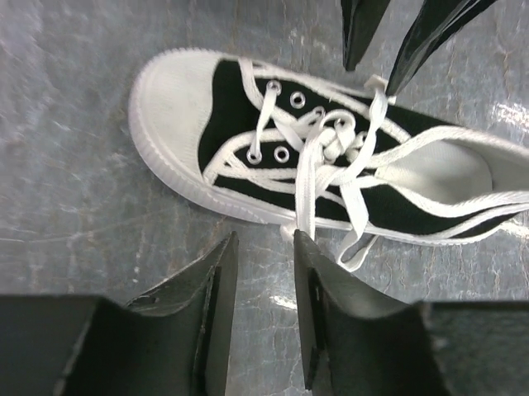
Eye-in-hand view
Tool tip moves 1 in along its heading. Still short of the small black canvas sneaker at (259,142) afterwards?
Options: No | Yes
Yes
